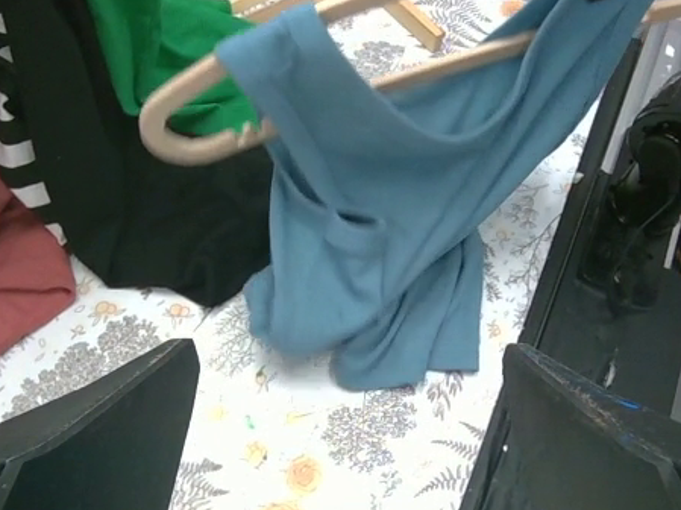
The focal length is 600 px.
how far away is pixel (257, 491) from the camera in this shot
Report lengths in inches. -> 16.8 in
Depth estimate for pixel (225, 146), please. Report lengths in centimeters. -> 40.8 cm
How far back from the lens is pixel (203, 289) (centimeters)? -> 49.1 cm
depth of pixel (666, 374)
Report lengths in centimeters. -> 48.9 cm
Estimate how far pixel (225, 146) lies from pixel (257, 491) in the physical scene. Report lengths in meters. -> 0.247 m
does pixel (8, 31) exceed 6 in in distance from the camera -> Yes
